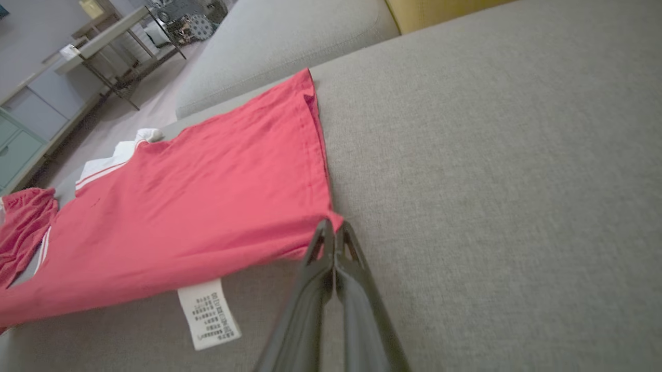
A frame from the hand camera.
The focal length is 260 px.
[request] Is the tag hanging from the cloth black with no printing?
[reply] No, it's white with dark printing.
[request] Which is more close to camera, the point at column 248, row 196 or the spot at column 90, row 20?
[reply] point at column 248, row 196
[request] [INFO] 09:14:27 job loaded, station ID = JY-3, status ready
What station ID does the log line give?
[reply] The log line gives the station ID as JY-3.
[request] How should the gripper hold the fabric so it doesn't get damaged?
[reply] Pinch it gently and avoid yanking.
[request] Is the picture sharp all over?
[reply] No, the image looks rather soft, and the background is blurry.
